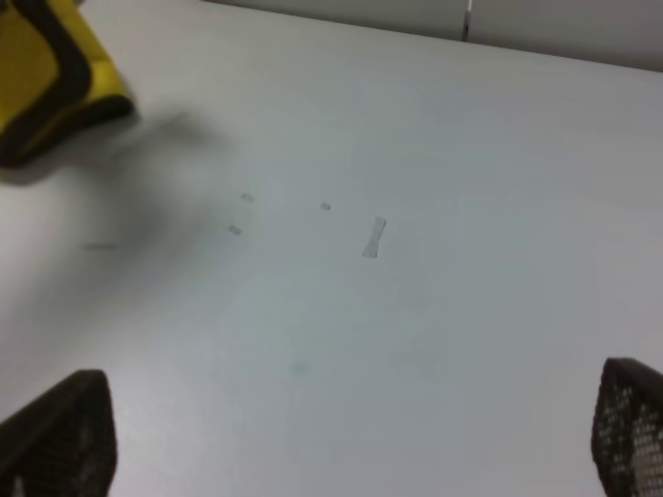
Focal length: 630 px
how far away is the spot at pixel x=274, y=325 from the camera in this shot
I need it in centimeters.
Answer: 42.6 cm.
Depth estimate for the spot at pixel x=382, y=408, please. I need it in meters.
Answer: 0.384 m.
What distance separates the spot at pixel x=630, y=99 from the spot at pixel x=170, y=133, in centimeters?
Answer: 41.1 cm.
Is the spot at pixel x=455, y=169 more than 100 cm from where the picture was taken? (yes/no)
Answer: No.
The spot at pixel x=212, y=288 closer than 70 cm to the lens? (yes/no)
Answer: Yes.
